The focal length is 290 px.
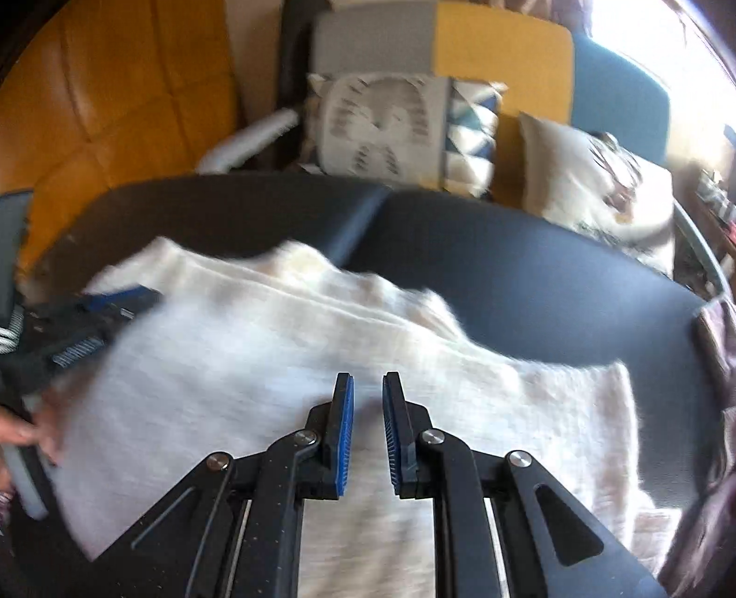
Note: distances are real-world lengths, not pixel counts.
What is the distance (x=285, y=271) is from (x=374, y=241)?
9.5 centimetres

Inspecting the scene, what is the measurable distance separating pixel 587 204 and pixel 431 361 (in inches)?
24.06

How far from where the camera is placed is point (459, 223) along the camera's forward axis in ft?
0.886

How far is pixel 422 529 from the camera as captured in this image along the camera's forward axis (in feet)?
0.308

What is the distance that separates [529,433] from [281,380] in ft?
0.460

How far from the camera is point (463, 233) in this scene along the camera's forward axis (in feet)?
0.852

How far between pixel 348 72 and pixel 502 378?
857 millimetres

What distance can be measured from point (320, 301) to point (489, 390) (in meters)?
0.114

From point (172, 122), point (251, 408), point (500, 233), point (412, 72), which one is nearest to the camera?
point (251, 408)

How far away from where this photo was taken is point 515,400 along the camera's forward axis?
0.455 ft

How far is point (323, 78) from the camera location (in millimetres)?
619

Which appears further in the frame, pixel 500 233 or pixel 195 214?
pixel 195 214

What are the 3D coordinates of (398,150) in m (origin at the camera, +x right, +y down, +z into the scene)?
(0.075, -0.355, 0.617)

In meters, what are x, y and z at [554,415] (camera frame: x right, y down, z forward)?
(0.110, 0.068, 0.132)

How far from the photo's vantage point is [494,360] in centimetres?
15.5

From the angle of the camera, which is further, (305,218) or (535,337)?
(305,218)

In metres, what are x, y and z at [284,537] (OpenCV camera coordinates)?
(-0.017, 0.048, 0.041)

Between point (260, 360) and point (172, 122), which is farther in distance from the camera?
point (172, 122)

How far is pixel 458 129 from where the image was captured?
55.3cm

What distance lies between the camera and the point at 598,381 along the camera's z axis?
5.67 inches

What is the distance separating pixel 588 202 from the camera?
47.1 centimetres

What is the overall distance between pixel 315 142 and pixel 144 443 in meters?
0.752

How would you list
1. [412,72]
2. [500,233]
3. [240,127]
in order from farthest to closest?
[240,127] > [412,72] > [500,233]
